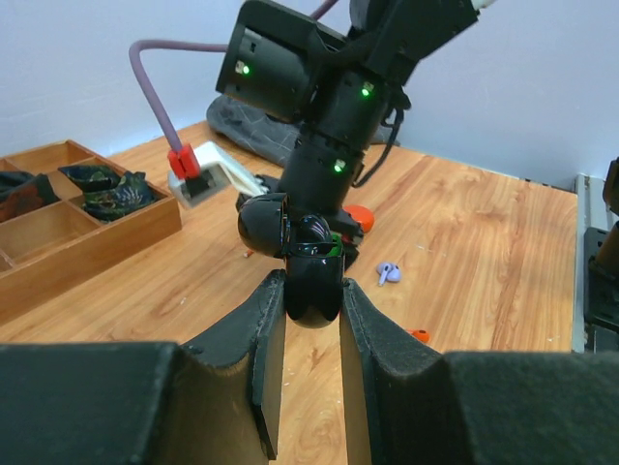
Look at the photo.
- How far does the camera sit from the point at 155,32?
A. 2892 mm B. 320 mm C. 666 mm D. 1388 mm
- C
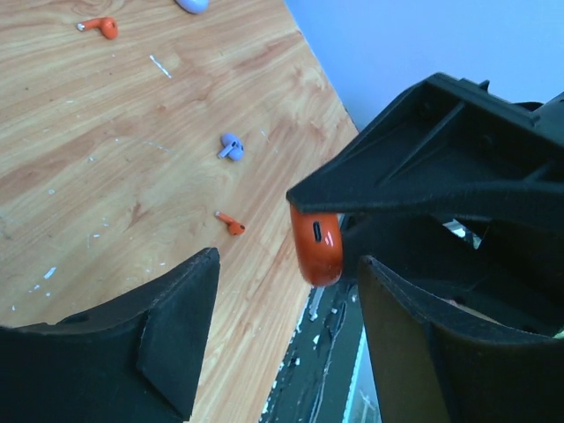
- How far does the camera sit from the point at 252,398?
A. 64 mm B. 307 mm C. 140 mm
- B
